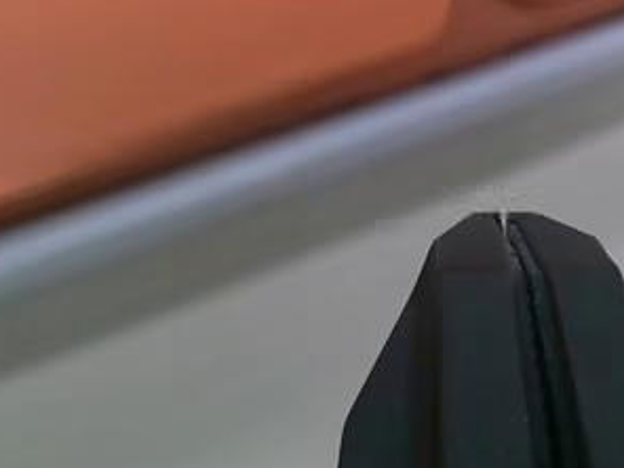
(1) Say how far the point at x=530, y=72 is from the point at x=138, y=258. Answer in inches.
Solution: Just about 2.7 inches.
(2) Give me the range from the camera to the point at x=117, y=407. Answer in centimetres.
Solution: Depth: 12.1 centimetres.
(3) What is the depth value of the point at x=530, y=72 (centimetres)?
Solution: Depth: 13.7 centimetres.
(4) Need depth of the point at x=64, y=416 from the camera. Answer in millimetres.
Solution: Approximately 120 millimetres.
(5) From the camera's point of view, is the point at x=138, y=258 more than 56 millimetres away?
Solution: Yep.
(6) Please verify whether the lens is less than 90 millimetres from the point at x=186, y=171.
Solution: Nope.
